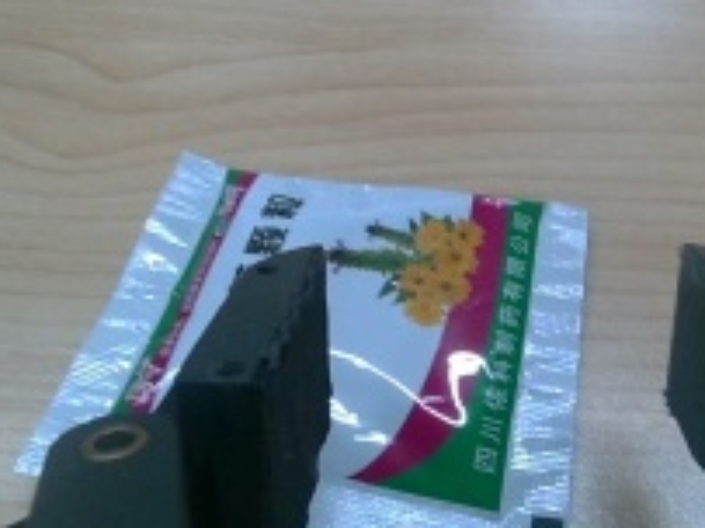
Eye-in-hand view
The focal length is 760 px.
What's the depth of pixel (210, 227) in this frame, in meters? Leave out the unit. 0.155
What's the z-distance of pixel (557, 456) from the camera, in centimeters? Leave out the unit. 12.4
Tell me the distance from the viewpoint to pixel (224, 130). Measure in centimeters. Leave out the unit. 17.6
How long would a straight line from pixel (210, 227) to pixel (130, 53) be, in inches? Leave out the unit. 2.6
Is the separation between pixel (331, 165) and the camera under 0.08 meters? no
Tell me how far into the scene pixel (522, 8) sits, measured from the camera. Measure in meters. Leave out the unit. 0.189
